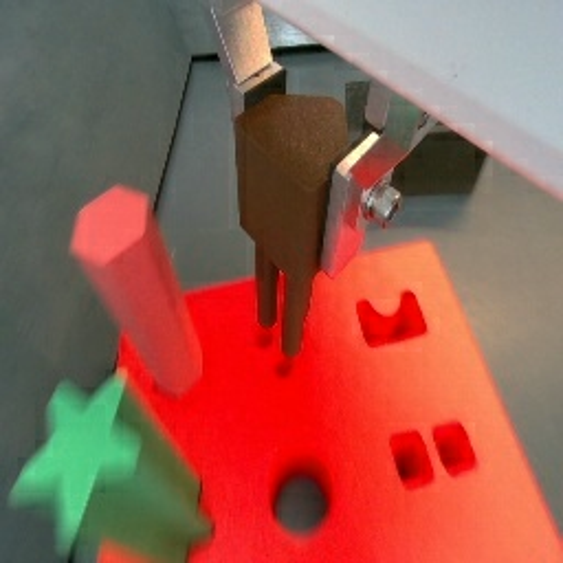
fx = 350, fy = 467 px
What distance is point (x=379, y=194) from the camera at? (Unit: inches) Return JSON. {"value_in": 4.0}
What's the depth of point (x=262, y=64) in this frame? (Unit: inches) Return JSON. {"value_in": 5.1}
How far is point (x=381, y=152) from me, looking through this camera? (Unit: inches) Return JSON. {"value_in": 4.3}
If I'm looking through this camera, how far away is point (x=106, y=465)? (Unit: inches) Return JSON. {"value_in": 3.8}
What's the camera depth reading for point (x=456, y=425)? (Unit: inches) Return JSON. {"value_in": 7.7}
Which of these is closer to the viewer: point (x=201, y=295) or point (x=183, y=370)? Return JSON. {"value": "point (x=183, y=370)"}
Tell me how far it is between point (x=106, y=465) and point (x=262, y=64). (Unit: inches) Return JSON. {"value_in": 4.5}
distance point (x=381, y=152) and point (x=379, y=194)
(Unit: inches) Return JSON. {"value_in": 0.5}
